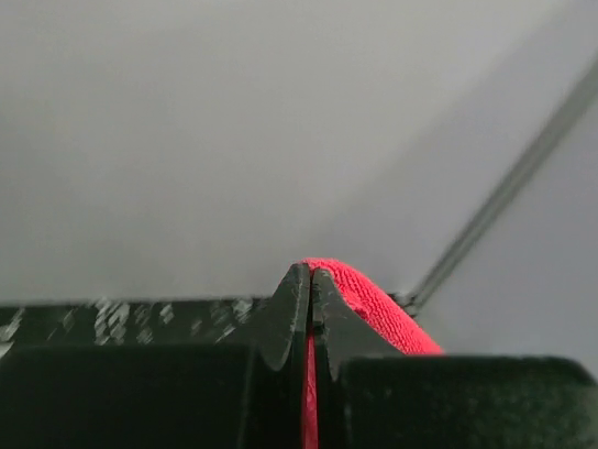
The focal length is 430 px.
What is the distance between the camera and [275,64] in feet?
1.610

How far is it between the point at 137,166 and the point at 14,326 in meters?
0.285

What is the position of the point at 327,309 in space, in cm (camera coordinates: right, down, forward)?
(0.7, 2.0, 10.1)

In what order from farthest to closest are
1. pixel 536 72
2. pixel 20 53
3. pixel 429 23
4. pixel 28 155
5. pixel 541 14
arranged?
pixel 536 72
pixel 541 14
pixel 429 23
pixel 28 155
pixel 20 53

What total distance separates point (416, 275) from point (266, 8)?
67.2cm

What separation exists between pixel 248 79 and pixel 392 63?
7.37 inches

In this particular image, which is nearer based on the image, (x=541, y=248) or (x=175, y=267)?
(x=175, y=267)

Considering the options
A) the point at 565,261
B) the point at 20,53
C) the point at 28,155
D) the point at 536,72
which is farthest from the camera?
the point at 565,261

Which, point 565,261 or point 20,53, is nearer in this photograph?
point 20,53

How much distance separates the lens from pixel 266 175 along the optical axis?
0.603 m

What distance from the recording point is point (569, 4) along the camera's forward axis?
1.863ft

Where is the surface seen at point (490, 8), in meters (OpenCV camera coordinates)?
(0.244, -0.275, 0.531)

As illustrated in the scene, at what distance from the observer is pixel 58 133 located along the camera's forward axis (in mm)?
467

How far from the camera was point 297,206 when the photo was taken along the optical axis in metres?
0.666

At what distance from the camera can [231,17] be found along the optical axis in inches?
17.30

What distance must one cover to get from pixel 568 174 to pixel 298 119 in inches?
19.54

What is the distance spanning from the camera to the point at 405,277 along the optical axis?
0.935 meters

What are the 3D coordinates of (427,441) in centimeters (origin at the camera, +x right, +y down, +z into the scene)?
(0.9, 1.6, 3.0)

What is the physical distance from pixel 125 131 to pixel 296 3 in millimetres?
234

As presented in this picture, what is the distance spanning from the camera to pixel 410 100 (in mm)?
593

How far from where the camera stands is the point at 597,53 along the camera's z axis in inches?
25.52

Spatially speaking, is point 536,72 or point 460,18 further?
point 536,72

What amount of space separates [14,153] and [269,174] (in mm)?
296
